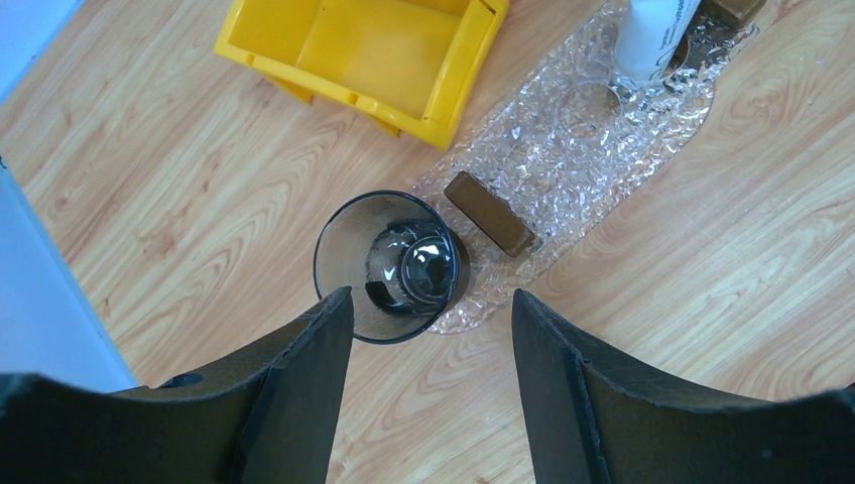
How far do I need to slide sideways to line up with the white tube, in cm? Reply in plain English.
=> 11 centimetres right, more or less.
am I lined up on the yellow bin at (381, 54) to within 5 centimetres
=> nope
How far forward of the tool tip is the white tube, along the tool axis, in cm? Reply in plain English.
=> About 13 centimetres along the axis.
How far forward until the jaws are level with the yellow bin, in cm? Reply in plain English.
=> I'd say 27 centimetres.
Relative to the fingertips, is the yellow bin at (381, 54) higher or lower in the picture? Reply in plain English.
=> The yellow bin at (381, 54) is higher in the picture.
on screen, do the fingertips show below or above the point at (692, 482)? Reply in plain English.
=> In the picture, the fingertips are above the point at (692, 482).
